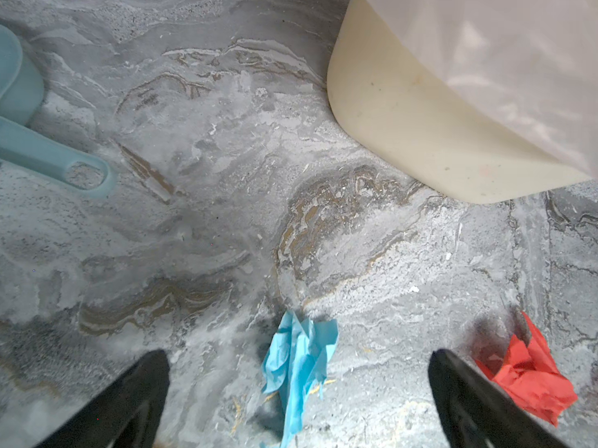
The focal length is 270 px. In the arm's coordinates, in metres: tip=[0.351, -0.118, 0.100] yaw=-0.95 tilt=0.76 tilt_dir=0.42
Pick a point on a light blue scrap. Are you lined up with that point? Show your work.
Light blue scrap: at (297, 375)
Going straight down, the gripper lands at: (275, 337)
Gap right in the image ≈ 0.013 m
Gap up in the image ≈ -0.019 m
Image right, in the arm's axes = (cos(yaw), sin(yaw)) = (cos(-0.95), sin(-0.95)) = (0.582, -0.813)
Image up, in the arm's axes = (-sin(yaw), cos(yaw)) = (0.813, 0.582)
Move = gap right × image right + gap up × image up = 0.013 × (0.582, -0.813) + (-0.019) × (0.813, 0.582) = (-0.008, -0.022) m
Target = tip + move = (0.351, -0.118) + (-0.008, -0.022) = (0.343, -0.140) m
Length of the move = √((-0.008)² + (-0.022)²) = 0.023 m
Lined up (within 0.02 m)? 0.023 ≥ 0.02, so no
